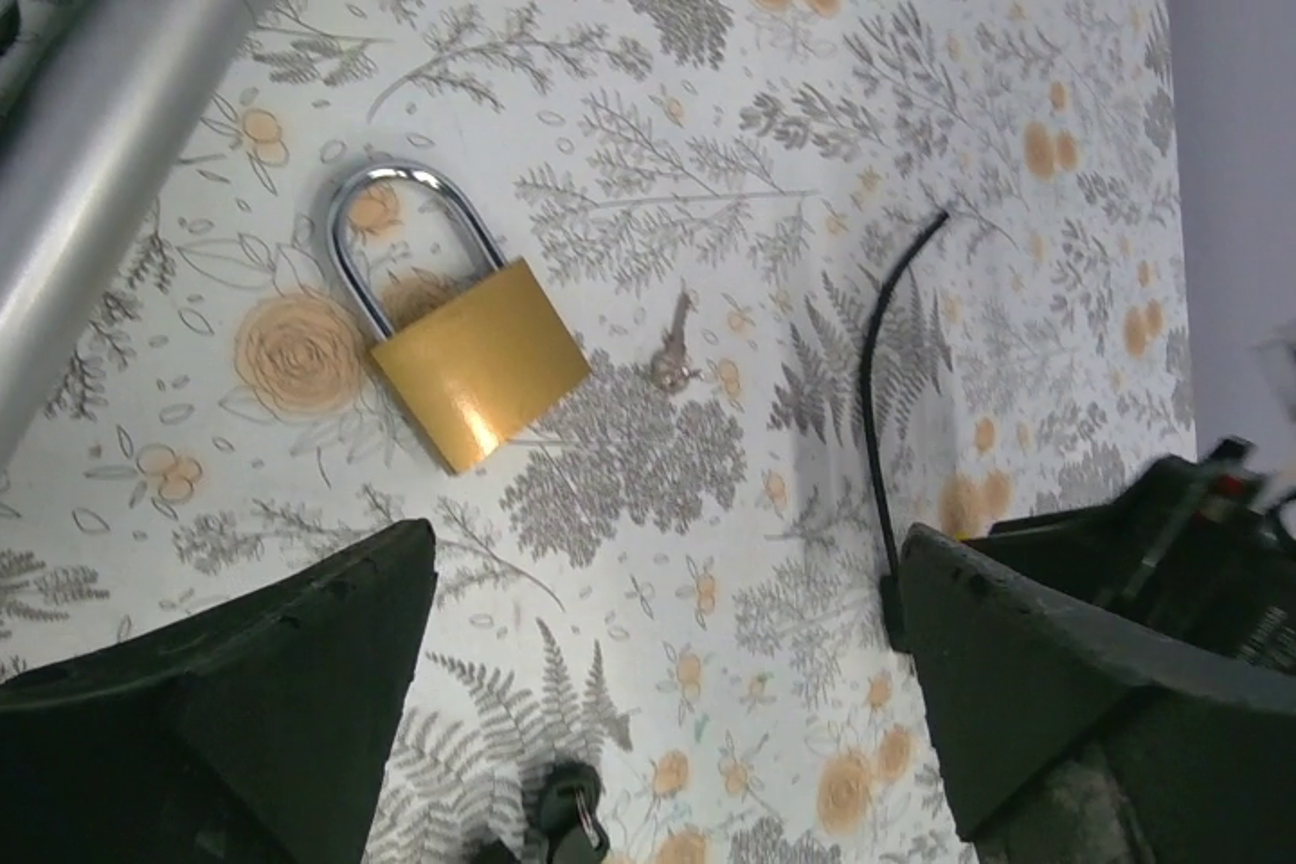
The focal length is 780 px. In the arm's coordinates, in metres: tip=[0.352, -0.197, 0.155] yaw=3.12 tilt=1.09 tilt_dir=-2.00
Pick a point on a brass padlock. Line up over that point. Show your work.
Brass padlock: pixel (481, 366)
Where the gripper would land: (407, 518)
Offset right in the picture ≈ 0.017 m
Offset up in the picture ≈ 0.051 m
Picture right, in the arm's axes = (cos(yaw), sin(yaw)) = (cos(3.12), sin(3.12)) = (-1.000, 0.022)
Picture up, in the arm's axes = (-sin(yaw), cos(yaw)) = (-0.022, -1.000)
Move = offset right * picture right + offset up * picture up = 0.017 * (-1.000, 0.022) + 0.051 * (-0.022, -1.000) = (-0.018, -0.051) m
Target = tip + move = (0.352, -0.197) + (-0.018, -0.051) = (0.334, -0.248) m
Length of the move = sqrt((-0.018)^2 + (-0.051)^2) = 0.054 m
Lined up already (within 0.02 m)? 0.054 >= 0.02, so no
